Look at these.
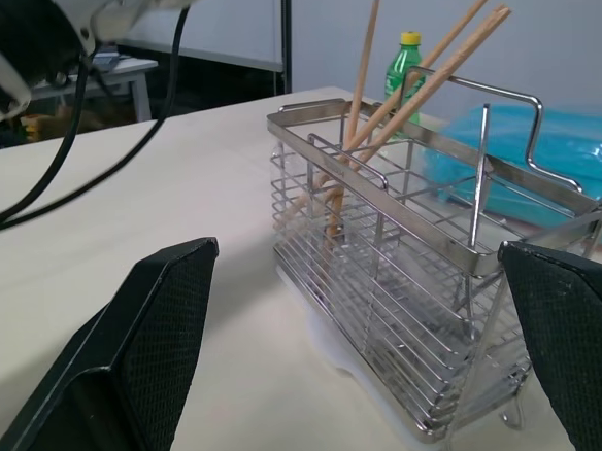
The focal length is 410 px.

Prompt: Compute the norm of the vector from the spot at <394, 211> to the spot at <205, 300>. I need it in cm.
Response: 11.3

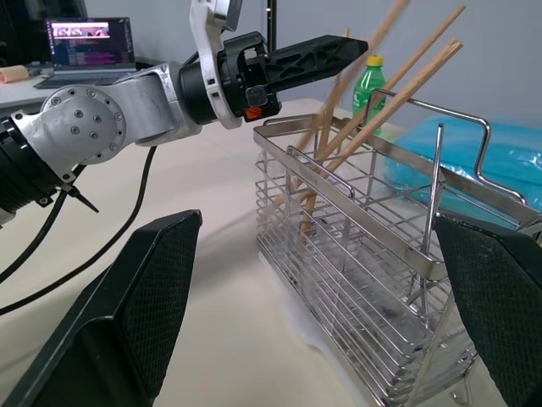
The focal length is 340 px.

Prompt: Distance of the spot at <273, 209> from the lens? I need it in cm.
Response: 30.7

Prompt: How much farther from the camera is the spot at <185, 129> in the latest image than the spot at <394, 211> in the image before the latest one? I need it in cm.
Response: 8.4

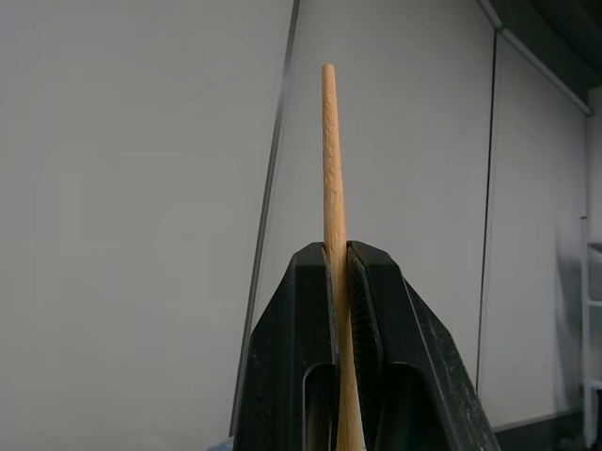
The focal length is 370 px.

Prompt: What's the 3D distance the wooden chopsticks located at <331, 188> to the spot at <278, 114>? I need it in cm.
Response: 76.0

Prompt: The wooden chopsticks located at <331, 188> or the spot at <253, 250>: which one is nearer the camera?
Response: wooden chopsticks located at <331, 188>

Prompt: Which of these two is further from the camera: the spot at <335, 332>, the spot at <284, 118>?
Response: spot at <284, 118>

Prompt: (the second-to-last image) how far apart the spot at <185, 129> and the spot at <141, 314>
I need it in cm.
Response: 22.2

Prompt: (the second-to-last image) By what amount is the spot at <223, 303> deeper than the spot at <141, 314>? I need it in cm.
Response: 24.6

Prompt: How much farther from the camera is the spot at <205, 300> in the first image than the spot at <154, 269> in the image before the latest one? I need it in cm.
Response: 2.3

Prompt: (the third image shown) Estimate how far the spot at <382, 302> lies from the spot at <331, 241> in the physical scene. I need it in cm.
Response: 3.0

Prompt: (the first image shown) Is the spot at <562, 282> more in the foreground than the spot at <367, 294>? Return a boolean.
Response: True

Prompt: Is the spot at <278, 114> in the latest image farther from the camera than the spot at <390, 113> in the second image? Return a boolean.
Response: True

